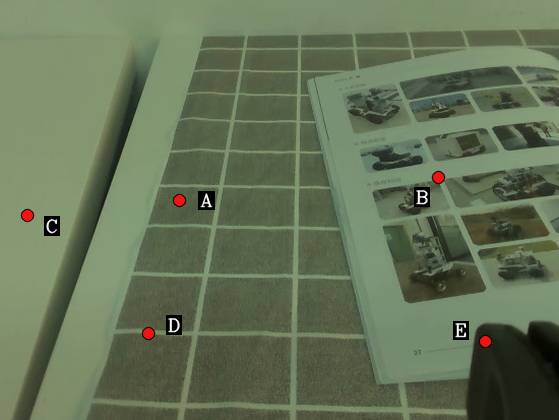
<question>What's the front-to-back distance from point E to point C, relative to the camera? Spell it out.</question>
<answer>twenty-six centimetres</answer>
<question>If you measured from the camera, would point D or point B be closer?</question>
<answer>point D</answer>
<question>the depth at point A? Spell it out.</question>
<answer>thirty-eight centimetres</answer>
